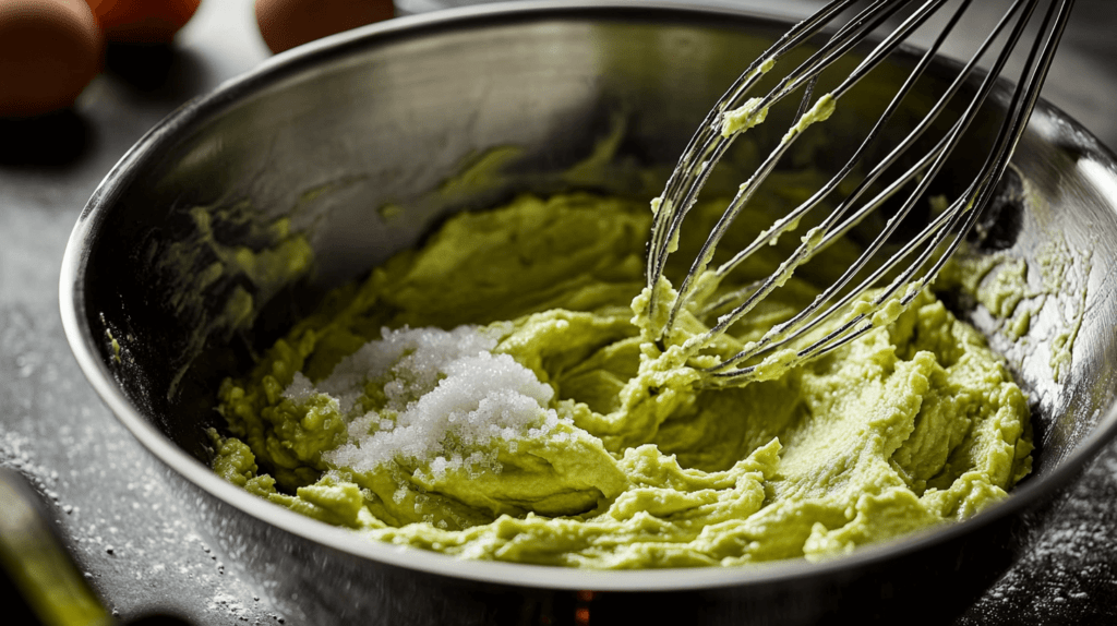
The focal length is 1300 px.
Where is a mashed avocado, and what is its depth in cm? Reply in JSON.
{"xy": [609, 416], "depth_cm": 31.6}
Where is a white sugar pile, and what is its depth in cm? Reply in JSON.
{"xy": [433, 399], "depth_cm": 30.4}
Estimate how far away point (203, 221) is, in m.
0.33
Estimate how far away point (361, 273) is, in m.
0.37
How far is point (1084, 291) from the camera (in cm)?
30.6
